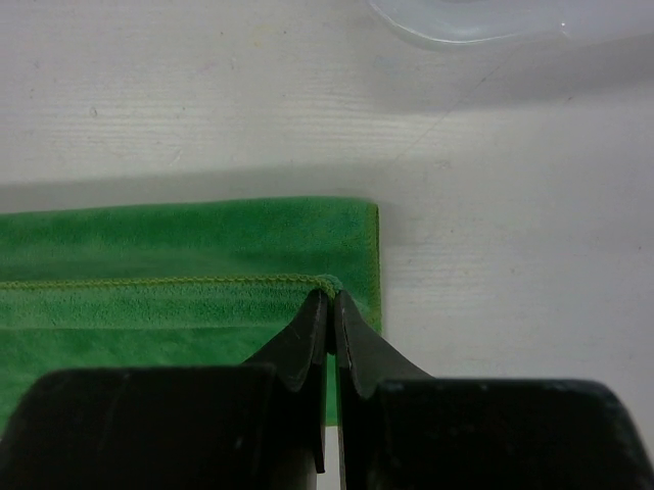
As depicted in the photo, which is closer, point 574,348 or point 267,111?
point 267,111

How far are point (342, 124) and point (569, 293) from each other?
17.1 cm

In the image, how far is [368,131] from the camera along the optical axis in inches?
9.03

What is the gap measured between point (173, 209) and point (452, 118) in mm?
170

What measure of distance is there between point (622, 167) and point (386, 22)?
0.511ft

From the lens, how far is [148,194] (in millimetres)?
245

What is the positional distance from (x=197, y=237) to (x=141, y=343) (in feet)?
0.255

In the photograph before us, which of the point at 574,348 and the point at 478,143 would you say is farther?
the point at 574,348

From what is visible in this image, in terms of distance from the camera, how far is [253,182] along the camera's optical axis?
0.240 m

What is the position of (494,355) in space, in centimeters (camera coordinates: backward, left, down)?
(-25.6, -10.2, 6.7)

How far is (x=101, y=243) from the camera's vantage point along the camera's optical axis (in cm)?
24.0

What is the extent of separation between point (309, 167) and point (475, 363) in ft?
0.534

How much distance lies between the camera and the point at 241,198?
0.795ft

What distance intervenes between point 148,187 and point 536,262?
240mm

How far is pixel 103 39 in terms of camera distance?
0.226 m

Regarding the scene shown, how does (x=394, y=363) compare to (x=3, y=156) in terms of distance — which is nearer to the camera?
(x=394, y=363)

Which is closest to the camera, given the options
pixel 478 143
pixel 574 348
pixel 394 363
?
pixel 394 363

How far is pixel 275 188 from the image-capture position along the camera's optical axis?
0.240 meters

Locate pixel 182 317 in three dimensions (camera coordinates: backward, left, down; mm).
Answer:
(-197, 75, 33)

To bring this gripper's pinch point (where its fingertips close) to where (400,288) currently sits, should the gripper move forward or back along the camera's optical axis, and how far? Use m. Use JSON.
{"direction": "forward", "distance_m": 0.100}

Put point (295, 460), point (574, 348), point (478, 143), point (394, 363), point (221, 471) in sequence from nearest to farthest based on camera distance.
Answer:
point (221, 471)
point (295, 460)
point (394, 363)
point (478, 143)
point (574, 348)

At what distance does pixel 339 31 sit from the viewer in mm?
218

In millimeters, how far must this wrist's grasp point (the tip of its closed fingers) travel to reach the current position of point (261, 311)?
52

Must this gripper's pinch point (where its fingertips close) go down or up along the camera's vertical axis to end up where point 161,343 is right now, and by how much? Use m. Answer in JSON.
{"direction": "down", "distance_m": 0.039}

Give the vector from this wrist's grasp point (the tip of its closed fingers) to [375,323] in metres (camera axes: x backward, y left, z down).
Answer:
(-0.094, -0.026, 0.025)

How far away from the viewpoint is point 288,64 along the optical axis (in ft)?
0.734

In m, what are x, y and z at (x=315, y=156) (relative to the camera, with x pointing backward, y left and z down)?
(-0.234, 0.012, -0.055)
